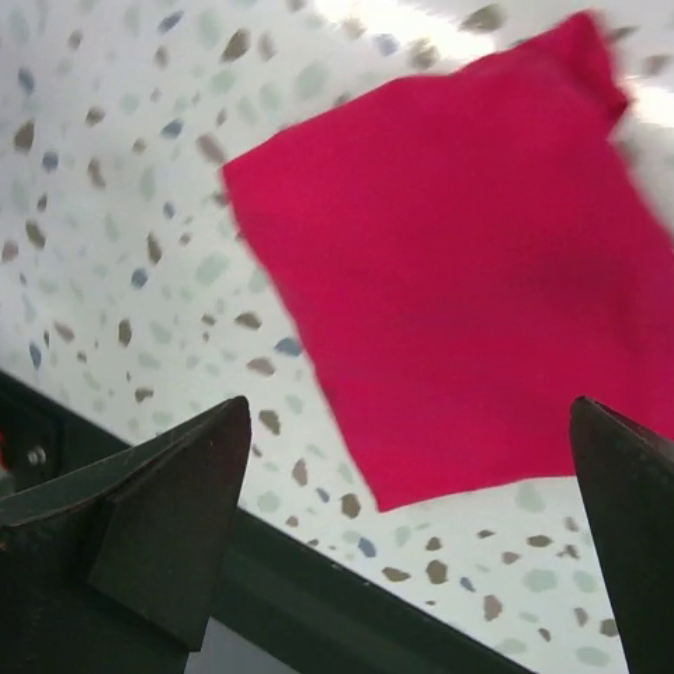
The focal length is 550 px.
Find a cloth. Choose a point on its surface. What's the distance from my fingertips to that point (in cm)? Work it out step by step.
Where the fingertips would meet: pixel (409, 412), depth ≈ 14.9 cm
Cloth: pixel (466, 256), depth ≈ 26.8 cm
Ahead = object depth - fingertip depth = 26.8 - 14.9 = 11.9 cm
Right of the fingertips ≈ 2.7 cm
Down from the fingertips ≈ -6.1 cm
Distance = sqrt(ahead^2 + right^2 + down^2) = sqrt(11.9^2 + 2.7^2 + (-6.1)^2) = 13.6 cm
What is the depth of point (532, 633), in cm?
34.6
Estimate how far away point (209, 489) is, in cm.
11.9
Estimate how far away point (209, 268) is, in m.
0.351
